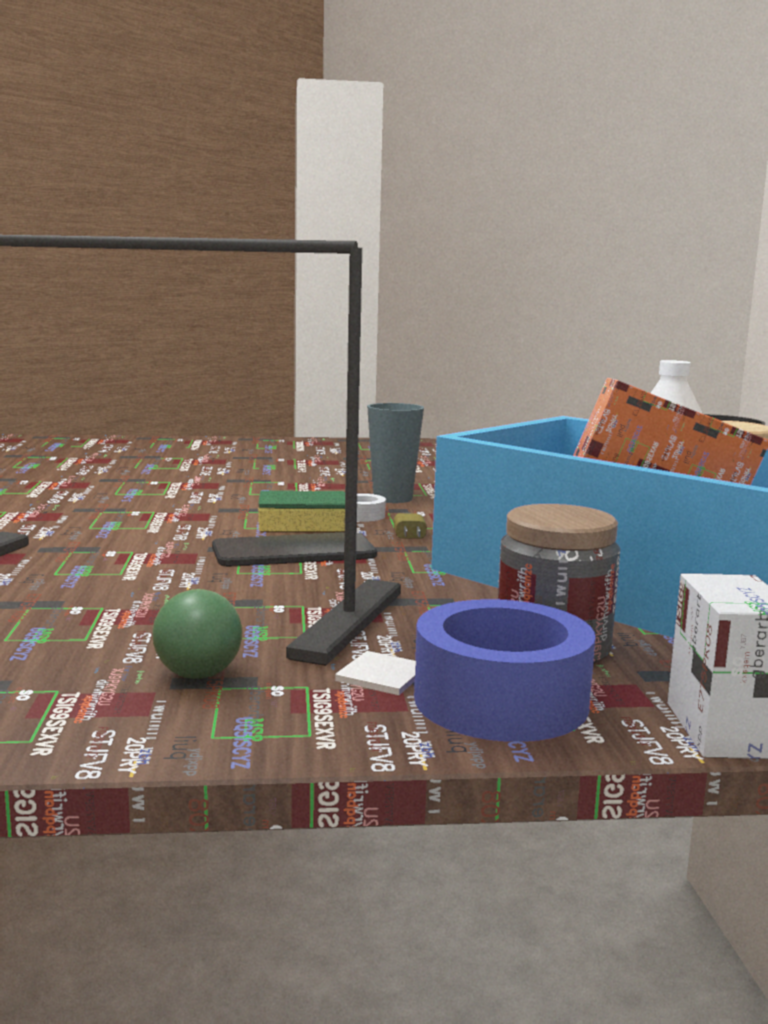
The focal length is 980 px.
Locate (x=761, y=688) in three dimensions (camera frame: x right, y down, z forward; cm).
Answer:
(20.5, 9.6, 53.2)

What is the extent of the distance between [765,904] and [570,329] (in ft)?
8.45

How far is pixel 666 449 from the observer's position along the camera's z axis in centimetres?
78.4

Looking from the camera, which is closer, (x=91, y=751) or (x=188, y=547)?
(x=91, y=751)

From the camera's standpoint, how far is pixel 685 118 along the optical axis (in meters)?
3.33

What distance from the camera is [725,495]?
67.8cm

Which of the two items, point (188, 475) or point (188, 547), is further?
point (188, 475)

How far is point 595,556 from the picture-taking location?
2.103 feet

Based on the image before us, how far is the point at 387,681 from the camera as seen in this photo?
0.62m

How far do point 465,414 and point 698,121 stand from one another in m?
1.42

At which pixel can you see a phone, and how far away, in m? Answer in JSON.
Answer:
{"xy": [287, 549], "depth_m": 0.894}

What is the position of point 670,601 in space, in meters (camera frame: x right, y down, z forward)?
(0.211, 0.066, 0.719)

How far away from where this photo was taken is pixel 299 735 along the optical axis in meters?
0.56

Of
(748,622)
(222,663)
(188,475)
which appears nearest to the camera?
(748,622)

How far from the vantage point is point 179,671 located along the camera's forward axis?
0.61 m

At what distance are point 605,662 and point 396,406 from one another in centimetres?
54.2

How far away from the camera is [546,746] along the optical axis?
1.805ft

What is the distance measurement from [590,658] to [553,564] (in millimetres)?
83

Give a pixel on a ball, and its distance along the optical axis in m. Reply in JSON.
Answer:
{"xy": [197, 634], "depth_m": 0.599}
